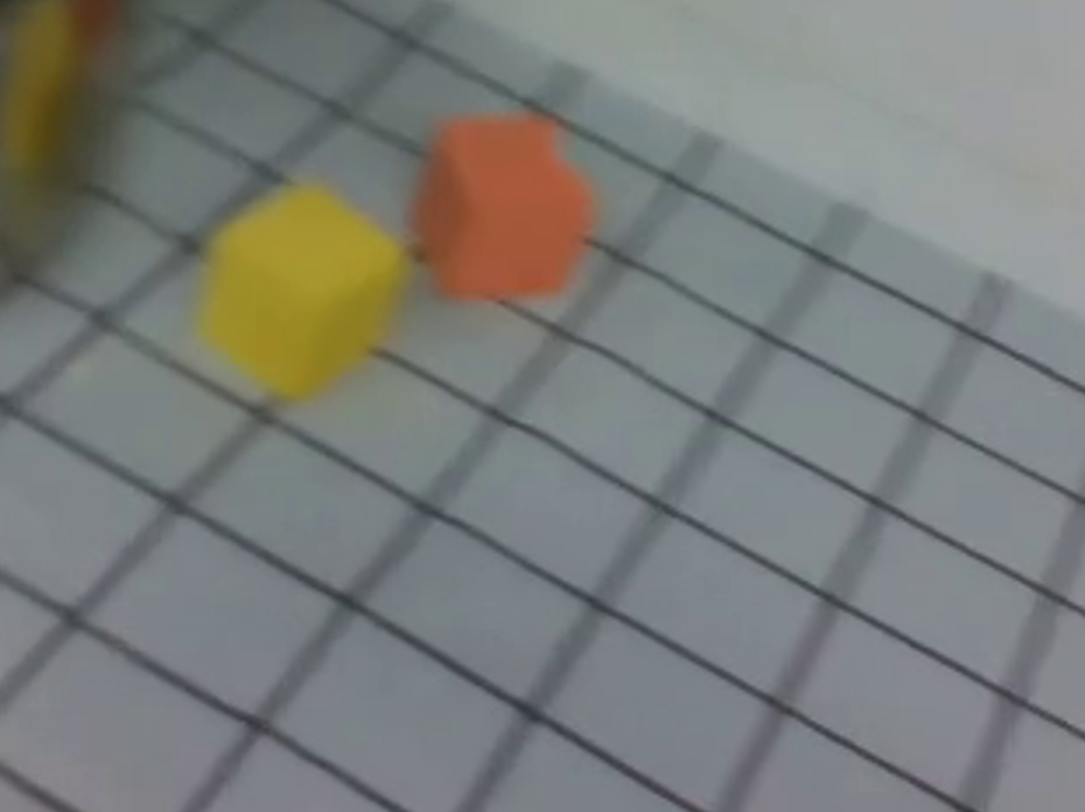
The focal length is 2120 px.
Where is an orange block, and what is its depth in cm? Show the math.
Location: (502, 218)
Edges: (504, 117), (504, 299)
Span in pixels = 299 − 117 = 182 px
Actual span ≈ 4.9 cm
Distance from the camera = focal length × actual span ÷ span in pixels = 2120 × 4.9 ÷ 182 = 57.1 cm
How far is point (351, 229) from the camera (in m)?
0.527
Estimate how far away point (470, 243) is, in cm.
55.5
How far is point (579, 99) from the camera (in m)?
0.645
